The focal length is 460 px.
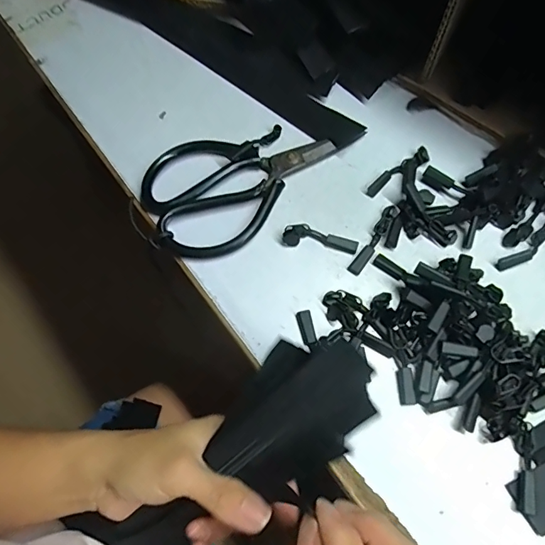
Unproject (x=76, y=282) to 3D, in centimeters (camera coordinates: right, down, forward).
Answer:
(-76.2, 3.8, 177.0)

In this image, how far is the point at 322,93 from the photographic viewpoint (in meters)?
0.394

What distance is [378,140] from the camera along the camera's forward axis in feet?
1.231

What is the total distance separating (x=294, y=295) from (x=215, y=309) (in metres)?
0.057

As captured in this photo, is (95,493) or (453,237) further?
(453,237)

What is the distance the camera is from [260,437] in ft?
0.817

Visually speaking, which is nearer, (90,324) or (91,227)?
(91,227)

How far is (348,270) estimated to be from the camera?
1.101ft

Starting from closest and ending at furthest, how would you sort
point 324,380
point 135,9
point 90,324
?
1. point 324,380
2. point 135,9
3. point 90,324

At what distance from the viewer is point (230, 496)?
0.775ft

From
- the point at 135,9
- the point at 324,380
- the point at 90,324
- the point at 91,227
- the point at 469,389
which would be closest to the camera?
the point at 324,380

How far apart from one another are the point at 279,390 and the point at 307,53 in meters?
0.294

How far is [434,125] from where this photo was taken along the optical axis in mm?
382

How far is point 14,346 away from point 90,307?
32.8 centimetres

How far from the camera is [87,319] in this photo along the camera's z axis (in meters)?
1.872

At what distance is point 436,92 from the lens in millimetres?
387

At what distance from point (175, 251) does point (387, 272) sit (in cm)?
15.9

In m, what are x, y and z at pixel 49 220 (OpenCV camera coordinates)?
(-0.753, -0.177, 1.541)

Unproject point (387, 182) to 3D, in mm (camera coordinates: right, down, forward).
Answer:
(91, -71, 361)

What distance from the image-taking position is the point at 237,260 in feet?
1.121

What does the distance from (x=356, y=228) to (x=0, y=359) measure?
1903mm

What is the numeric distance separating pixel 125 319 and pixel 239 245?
170.9cm

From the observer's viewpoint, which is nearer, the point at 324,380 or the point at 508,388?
the point at 324,380
